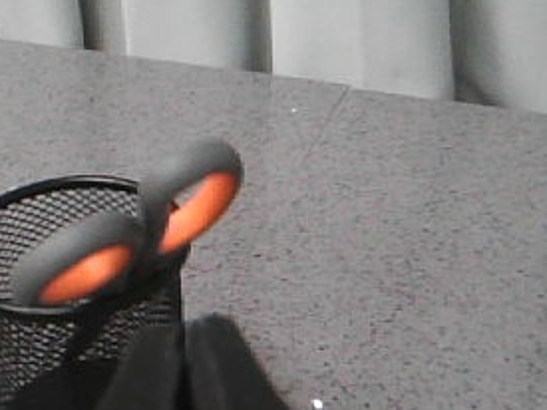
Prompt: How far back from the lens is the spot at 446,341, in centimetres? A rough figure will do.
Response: about 46 cm

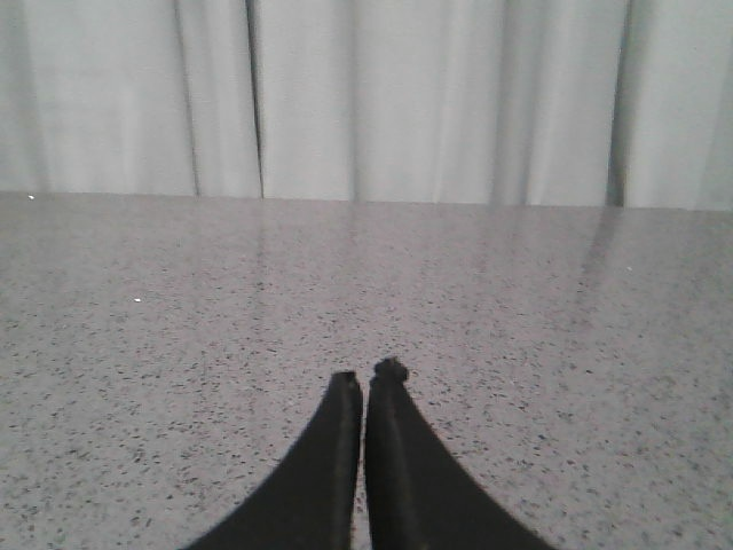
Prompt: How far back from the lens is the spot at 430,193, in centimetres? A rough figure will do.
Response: about 65 cm

